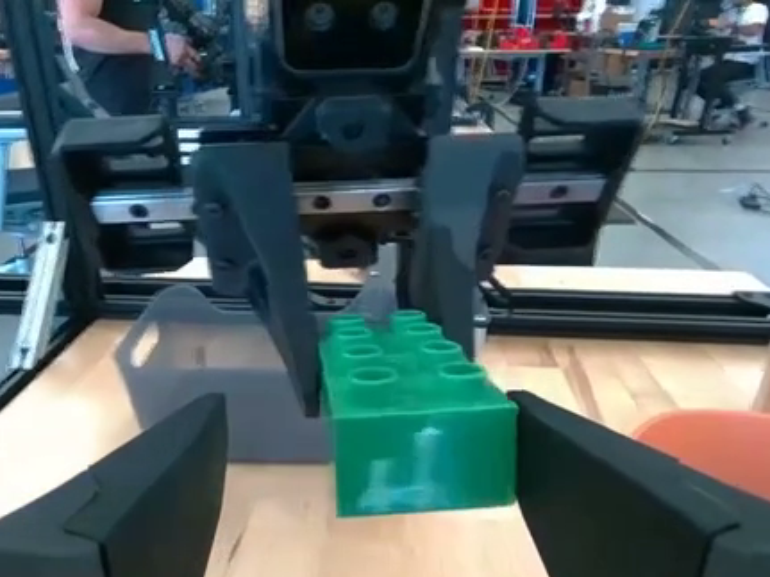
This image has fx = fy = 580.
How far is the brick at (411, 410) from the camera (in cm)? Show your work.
True span ≈ 3.1 cm
Opposite edges: (328, 416), (515, 404)
Span in the image = √((515 − 328)² + (416 − 404)²) = 187 px
Depth = focal length × true span / span in the image = 580 × 3.1 / 187 = 9.6 cm
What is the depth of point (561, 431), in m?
0.087
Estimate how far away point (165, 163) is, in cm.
19.7
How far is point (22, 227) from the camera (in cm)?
232.3
